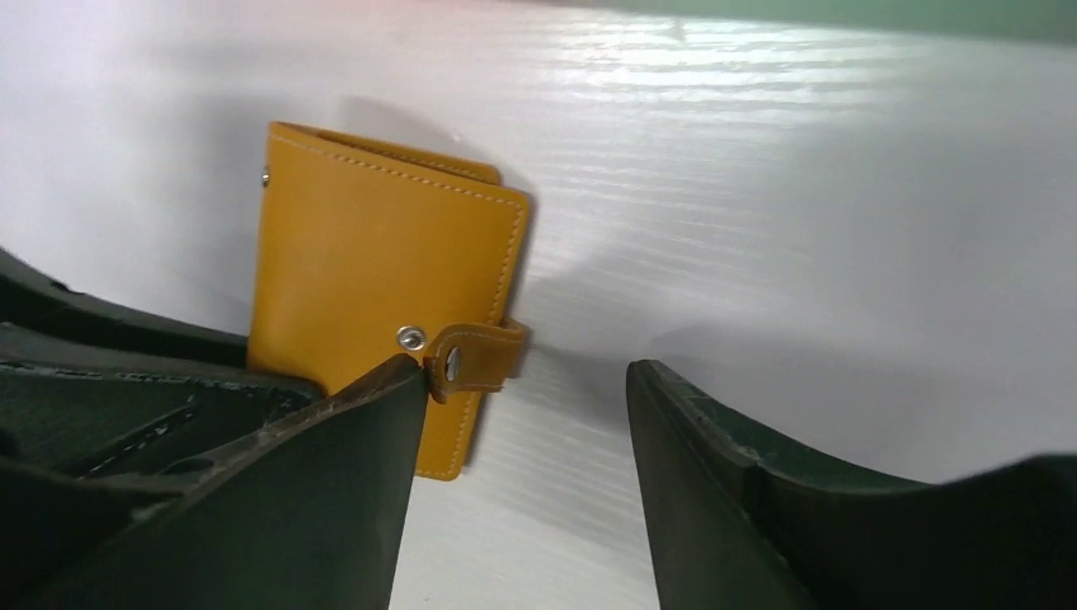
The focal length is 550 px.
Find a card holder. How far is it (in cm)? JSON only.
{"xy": [394, 225], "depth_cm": 15.8}
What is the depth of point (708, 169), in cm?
13.6
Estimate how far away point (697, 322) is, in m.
0.147
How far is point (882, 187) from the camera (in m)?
0.121
